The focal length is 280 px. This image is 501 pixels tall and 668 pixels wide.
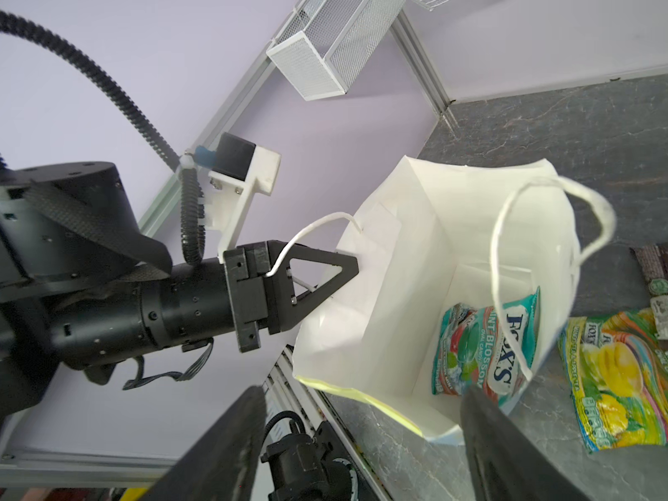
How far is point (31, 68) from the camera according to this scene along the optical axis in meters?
0.406

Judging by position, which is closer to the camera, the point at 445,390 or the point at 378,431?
the point at 445,390

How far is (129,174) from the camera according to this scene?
0.481 meters

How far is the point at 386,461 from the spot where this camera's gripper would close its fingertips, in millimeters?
414

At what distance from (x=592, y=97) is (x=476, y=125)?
0.207 meters

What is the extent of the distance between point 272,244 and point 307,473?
298mm

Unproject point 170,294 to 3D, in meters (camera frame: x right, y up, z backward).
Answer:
(-0.110, -0.028, -0.207)

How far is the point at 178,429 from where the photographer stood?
2.069 ft

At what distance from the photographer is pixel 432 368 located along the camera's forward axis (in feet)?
1.315

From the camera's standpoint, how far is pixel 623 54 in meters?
0.404

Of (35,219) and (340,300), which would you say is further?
(340,300)

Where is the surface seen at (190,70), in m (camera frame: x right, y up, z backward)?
(-0.231, 0.276, -0.479)

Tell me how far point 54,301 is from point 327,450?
1.436 ft

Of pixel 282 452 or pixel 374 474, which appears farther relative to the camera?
pixel 374 474

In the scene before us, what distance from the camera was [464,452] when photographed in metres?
0.352

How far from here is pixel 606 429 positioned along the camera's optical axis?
0.246 metres

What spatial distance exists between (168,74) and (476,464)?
0.586 metres

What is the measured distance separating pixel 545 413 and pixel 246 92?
624 millimetres

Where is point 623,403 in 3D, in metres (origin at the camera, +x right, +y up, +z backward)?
(0.275, -0.137, -0.244)

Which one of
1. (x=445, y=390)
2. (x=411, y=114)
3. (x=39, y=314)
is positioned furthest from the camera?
(x=411, y=114)

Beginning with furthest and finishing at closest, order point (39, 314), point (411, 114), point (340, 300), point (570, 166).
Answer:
1. point (411, 114)
2. point (570, 166)
3. point (340, 300)
4. point (39, 314)

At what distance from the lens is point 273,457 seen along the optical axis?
0.383m

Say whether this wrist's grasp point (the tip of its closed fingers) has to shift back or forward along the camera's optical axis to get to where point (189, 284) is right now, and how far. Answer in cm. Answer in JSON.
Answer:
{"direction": "forward", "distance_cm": 11.5}

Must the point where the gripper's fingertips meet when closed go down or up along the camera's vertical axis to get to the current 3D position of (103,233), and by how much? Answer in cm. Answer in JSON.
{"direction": "up", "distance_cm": 5.7}

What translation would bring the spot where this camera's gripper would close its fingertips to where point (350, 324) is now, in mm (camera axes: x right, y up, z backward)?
(8, -17, -170)

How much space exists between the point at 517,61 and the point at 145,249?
0.697 meters

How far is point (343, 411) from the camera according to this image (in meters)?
0.515
